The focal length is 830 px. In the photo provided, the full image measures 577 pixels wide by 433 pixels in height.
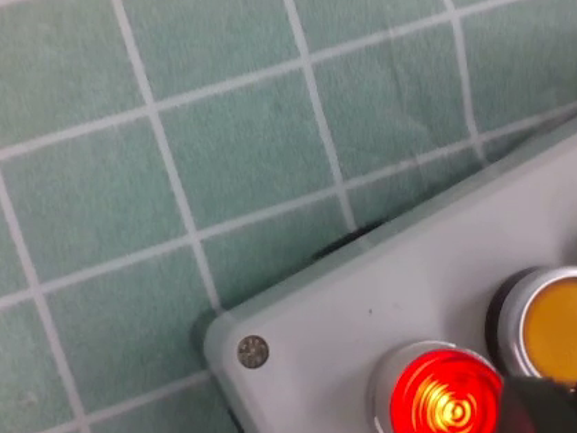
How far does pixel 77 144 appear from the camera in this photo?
9.45 inches

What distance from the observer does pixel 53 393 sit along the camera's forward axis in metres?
0.232

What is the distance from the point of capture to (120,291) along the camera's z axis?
0.239 metres

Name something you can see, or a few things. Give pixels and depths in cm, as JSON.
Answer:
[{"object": "box", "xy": [316, 371], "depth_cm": 18.3}]

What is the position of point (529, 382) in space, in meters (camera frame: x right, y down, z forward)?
(0.032, 0.022, 0.113)

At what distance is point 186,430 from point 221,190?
0.071 metres

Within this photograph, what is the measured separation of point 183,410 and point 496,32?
0.151 m

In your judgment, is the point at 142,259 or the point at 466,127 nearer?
the point at 142,259

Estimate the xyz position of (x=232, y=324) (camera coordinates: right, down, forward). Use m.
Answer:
(-0.013, 0.024, 0.184)

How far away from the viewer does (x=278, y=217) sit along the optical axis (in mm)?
251

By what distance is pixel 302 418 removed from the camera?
0.593 ft

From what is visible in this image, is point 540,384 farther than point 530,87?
No

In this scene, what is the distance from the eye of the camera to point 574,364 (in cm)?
18.4

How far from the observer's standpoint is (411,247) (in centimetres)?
19.1

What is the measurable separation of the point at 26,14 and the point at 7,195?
52 millimetres

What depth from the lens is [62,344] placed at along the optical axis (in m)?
0.234

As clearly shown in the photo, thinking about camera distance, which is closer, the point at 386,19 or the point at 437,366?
the point at 437,366

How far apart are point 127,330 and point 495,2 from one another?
6.01 inches
